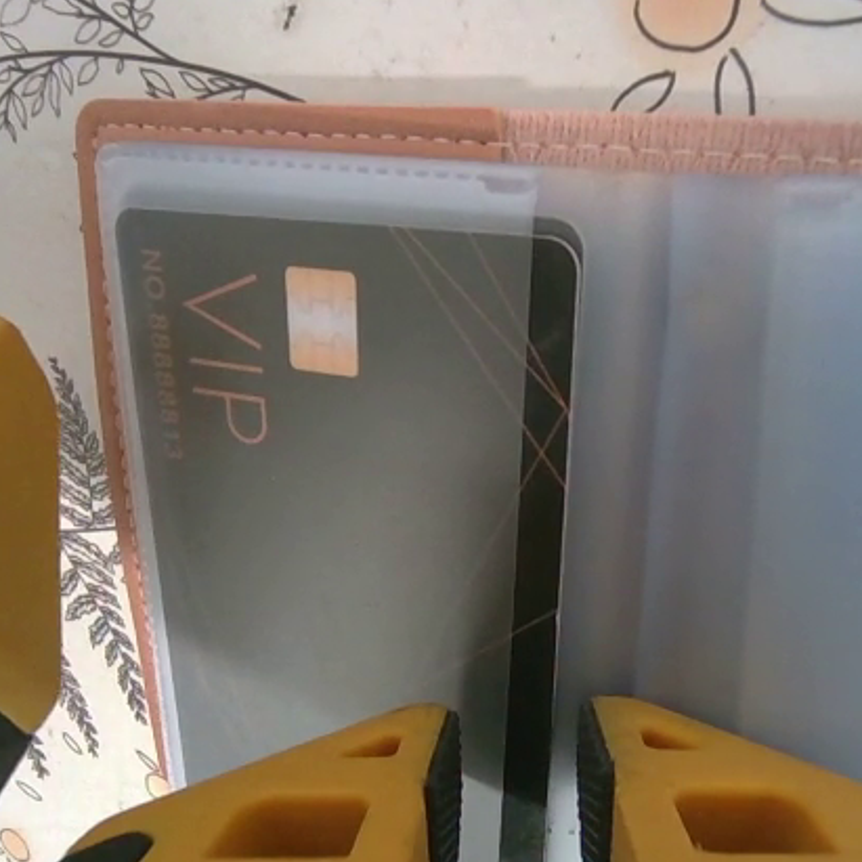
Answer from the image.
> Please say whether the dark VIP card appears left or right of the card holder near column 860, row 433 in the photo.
left
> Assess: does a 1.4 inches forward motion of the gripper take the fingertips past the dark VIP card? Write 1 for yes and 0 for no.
1
